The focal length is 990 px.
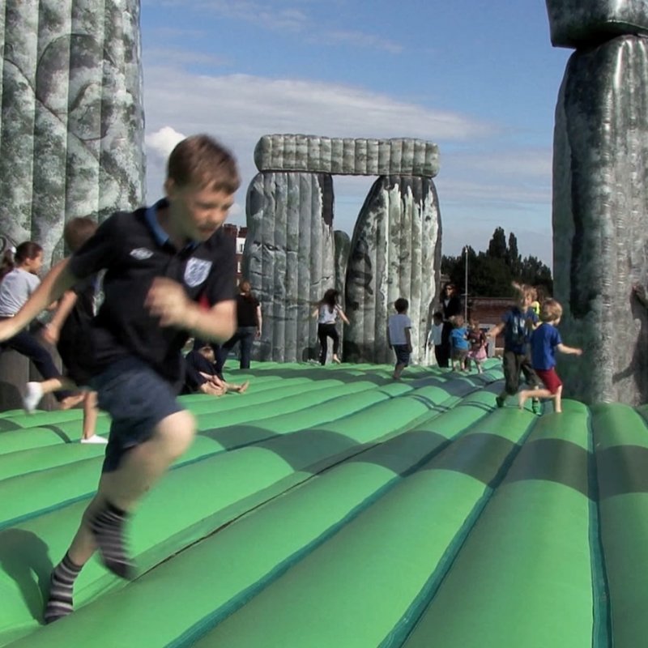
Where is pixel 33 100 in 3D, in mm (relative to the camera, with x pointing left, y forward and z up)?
(1751, 5961, 1350)

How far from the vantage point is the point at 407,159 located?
40.1 feet

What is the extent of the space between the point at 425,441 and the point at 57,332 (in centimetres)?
175

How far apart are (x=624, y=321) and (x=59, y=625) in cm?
558

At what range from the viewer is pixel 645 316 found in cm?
693

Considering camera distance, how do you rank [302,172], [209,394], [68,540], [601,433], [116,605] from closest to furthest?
[116,605] < [68,540] < [601,433] < [209,394] < [302,172]

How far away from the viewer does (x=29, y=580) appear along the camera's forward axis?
2.26 m

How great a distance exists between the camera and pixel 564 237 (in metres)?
7.00

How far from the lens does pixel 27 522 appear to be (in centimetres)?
266

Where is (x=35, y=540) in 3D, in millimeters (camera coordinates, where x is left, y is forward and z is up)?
(725, 2482, -544)

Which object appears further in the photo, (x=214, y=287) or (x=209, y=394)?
(x=209, y=394)

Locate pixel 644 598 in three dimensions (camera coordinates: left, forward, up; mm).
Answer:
(-709, 2188, -608)

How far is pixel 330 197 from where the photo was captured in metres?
12.3

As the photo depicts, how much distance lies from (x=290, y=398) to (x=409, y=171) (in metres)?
6.35

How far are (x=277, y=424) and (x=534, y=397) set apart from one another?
2.13 meters

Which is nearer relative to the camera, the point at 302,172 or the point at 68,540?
the point at 68,540

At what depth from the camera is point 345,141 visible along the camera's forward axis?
1216 cm

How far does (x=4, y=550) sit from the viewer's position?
2.36 meters

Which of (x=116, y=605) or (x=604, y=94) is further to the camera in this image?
(x=604, y=94)

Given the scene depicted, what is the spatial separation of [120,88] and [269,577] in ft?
14.4

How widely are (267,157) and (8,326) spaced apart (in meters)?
10.1

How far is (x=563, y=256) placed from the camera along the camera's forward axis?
703 cm

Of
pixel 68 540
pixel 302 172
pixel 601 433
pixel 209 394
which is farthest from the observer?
pixel 302 172
